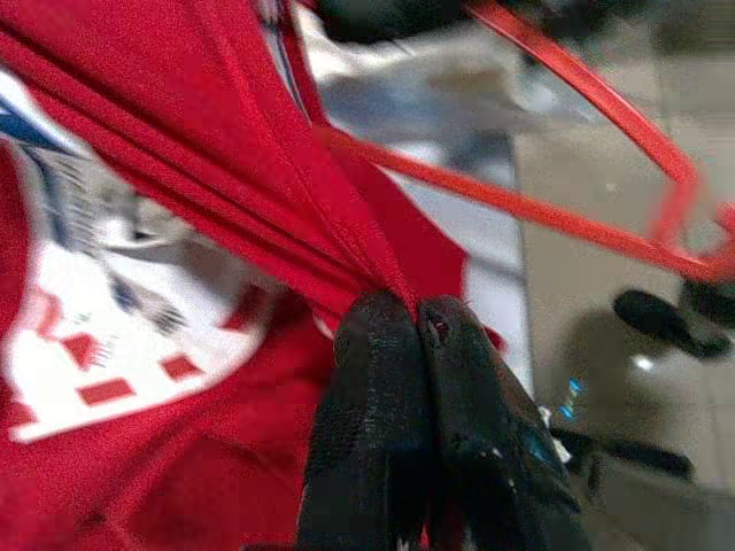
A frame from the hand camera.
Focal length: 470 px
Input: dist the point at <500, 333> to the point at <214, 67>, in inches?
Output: 6.0
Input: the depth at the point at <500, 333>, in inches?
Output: 7.8
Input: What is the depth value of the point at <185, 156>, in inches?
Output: 3.8
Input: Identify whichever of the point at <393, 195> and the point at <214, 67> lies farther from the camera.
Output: point at <393, 195>
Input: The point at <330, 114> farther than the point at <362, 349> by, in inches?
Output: 6.3
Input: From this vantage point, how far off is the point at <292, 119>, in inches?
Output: 3.7
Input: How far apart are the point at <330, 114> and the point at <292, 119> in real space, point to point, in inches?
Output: 5.6
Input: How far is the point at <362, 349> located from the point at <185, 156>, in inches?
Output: 2.3
